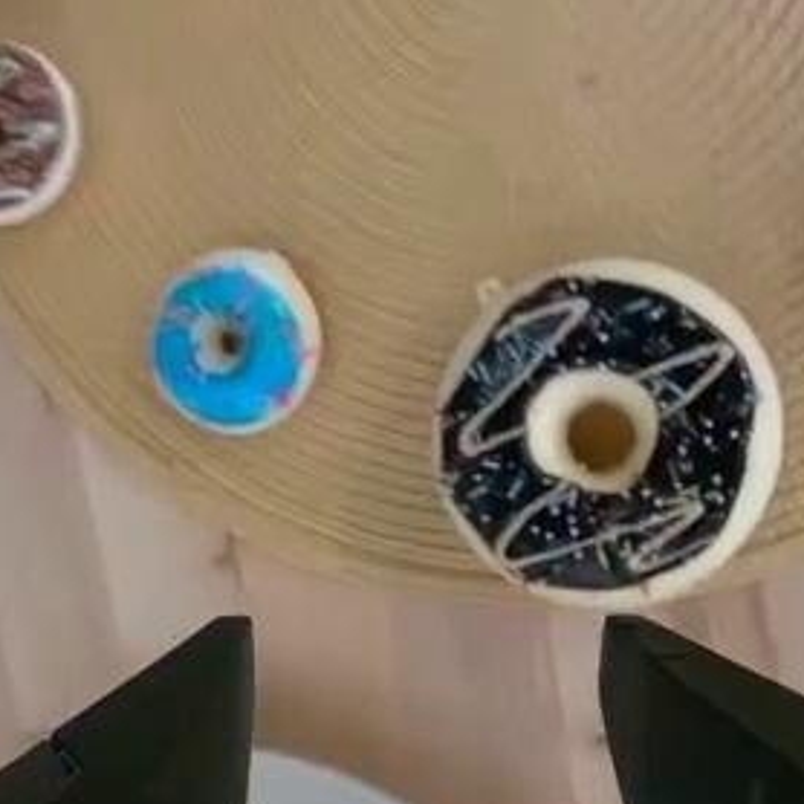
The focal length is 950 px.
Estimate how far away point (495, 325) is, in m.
0.220
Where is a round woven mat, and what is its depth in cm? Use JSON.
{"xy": [594, 137], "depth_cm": 23.4}
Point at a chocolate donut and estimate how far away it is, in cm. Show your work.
Location: (611, 429)
Opposite edges: (435, 433), (779, 433)
Size in the image = 779 - 435 = 344 px
Real size ≈ 7.8 cm
Depth = focal length · real size / size in the image = 950 · 7.8 / 344 = 21.5 cm
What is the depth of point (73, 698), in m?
0.305
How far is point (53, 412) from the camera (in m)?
0.290
